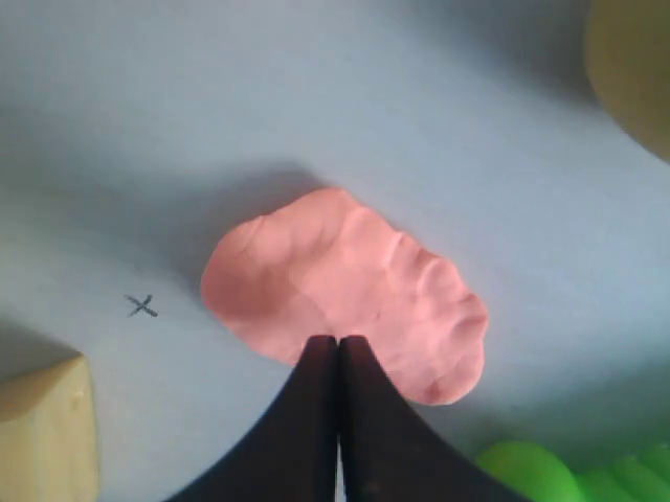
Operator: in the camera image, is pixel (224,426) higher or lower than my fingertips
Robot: lower
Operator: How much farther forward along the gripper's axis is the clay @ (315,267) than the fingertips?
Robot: 25 millimeters
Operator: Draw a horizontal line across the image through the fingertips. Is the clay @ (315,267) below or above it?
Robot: above
